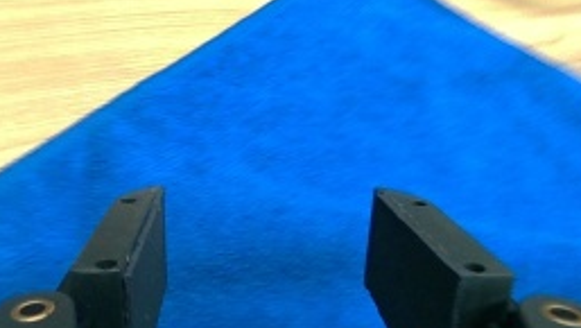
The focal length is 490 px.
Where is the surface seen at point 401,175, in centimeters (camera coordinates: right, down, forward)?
(4.1, 0.5, 19.4)

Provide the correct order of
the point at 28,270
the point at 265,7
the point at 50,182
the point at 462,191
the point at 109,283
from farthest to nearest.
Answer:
the point at 265,7 → the point at 462,191 → the point at 50,182 → the point at 28,270 → the point at 109,283

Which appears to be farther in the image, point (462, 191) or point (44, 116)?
point (462, 191)

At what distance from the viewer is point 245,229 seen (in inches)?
6.36

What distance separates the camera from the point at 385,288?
100mm

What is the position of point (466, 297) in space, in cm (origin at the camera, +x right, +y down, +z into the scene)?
(2.5, 2.0, 7.4)

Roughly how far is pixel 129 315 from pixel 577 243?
17.6cm

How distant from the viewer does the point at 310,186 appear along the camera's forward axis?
0.18 metres

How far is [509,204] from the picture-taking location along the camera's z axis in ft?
0.65

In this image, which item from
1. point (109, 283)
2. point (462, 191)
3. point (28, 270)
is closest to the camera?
point (109, 283)

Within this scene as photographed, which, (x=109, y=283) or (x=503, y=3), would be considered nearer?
(x=109, y=283)

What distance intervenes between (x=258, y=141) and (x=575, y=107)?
0.510 ft

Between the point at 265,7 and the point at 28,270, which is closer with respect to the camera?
the point at 28,270

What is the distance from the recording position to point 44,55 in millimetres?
189

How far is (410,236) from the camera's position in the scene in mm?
90

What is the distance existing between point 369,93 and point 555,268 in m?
0.10

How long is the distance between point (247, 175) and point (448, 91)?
0.361 feet

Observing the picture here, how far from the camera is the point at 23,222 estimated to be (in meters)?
0.14

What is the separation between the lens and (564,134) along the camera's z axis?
0.769 ft

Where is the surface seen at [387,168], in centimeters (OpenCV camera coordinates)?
(3.6, 0.2, 19.5)

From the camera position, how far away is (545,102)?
0.809 ft

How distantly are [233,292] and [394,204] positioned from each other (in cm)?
7.0

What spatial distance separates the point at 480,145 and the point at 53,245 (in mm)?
170
